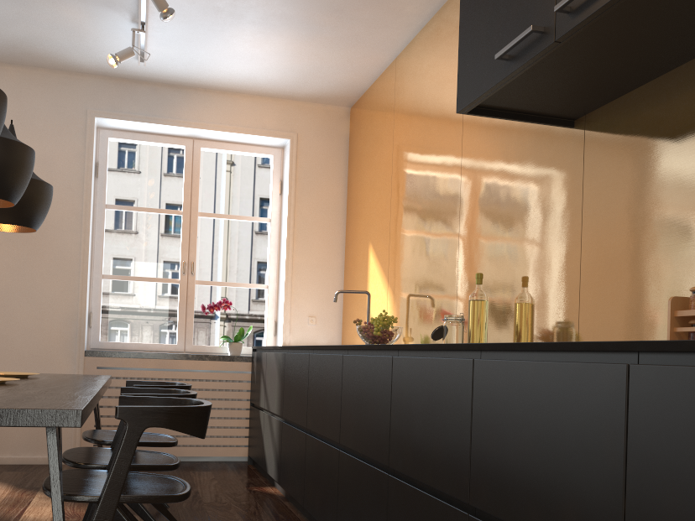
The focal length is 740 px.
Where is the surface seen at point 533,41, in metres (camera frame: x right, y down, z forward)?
(0.54, -0.63, 2.25)

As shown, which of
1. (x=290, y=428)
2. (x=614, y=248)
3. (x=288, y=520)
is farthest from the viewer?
(x=290, y=428)

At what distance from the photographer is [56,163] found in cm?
534

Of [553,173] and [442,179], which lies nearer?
[553,173]

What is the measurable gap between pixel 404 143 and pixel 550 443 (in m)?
3.35

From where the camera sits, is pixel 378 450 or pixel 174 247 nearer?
pixel 378 450

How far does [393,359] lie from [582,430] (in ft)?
3.69

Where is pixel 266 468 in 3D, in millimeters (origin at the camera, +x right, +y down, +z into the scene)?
(-522, 1339, 4671)

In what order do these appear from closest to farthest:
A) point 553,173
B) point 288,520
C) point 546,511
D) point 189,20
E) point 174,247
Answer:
1. point 546,511
2. point 553,173
3. point 288,520
4. point 189,20
5. point 174,247

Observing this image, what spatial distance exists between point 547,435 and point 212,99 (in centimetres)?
466

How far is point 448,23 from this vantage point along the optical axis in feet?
13.7

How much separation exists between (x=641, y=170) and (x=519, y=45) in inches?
22.6

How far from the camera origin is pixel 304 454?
3.68 metres

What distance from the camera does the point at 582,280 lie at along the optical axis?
8.91ft

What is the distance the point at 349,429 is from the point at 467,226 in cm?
127

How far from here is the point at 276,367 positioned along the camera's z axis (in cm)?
455

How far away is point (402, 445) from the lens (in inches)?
93.1

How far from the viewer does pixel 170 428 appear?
86.7 inches

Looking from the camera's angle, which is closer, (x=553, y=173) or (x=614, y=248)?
(x=614, y=248)

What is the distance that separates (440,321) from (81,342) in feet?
8.93

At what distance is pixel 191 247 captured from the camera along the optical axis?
5758mm

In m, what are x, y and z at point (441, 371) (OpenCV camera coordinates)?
(0.27, 0.32, 2.11)

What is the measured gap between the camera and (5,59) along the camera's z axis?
5222 millimetres
